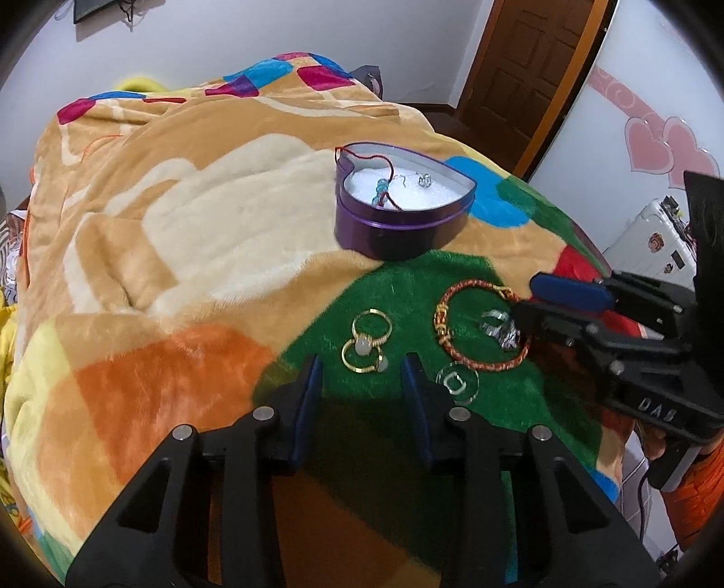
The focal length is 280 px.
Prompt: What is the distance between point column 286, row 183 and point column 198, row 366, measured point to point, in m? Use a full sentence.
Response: Point column 286, row 183 and point column 198, row 366 sit about 0.147 m from each other.

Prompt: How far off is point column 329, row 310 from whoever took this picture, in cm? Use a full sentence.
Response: The camera is separated from point column 329, row 310 by 13.9 cm.

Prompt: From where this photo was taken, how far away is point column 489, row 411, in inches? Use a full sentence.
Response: The range from the camera to point column 489, row 411 is 4.5 in.

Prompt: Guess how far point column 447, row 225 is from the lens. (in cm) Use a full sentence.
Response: Point column 447, row 225 appears at a camera distance of 15.9 cm.

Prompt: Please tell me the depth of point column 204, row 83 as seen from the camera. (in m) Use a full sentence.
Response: The camera sees point column 204, row 83 at a depth of 0.478 m.

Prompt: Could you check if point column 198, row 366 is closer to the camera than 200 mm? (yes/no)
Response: yes

